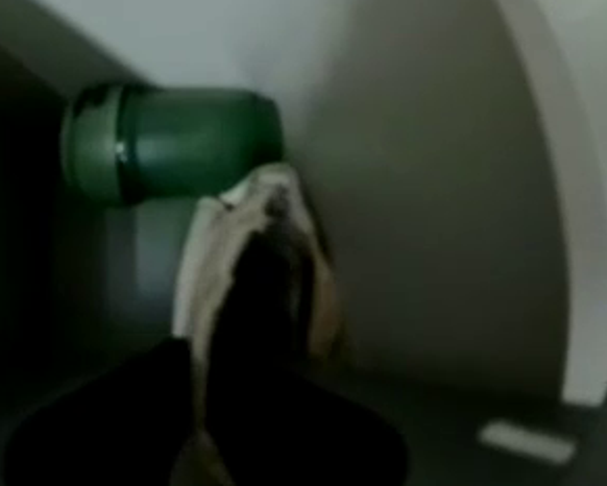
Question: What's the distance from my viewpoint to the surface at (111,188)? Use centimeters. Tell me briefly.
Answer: In this image, the depth of the surface at (111,188) is roughly 15.9cm.

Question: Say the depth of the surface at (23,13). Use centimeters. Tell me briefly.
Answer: The surface at (23,13) appears at a camera distance of 8.5cm.

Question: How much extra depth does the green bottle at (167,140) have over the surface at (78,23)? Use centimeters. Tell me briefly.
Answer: The green bottle at (167,140) sits deeper in the scene than the surface at (78,23), by 6.0cm.

